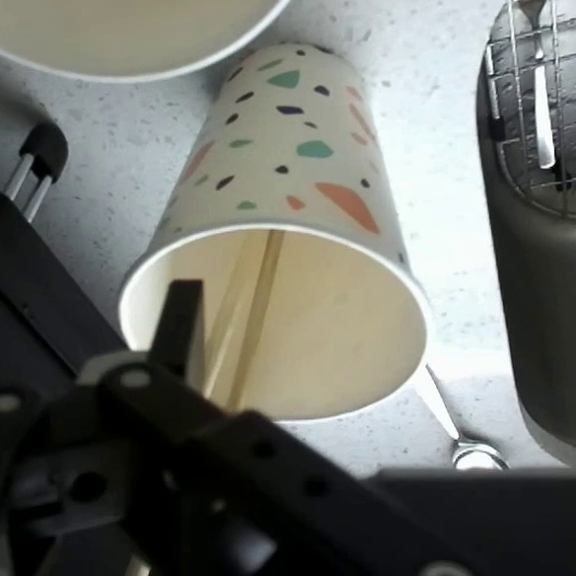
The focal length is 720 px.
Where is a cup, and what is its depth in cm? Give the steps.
Pixel: (282, 184)
Endpoints: (179, 180), (427, 304)
Apparent size = √((427 - 179)² + (304 - 180)²) = 277 px
Physical size ≈ 7.9 cm
Distance from the camera = focal length × physical size / apparent size = 720 × 7.9 / 277 = 20.5 cm
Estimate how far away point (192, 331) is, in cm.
13.5
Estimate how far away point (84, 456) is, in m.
0.11
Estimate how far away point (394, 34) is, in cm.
25.6
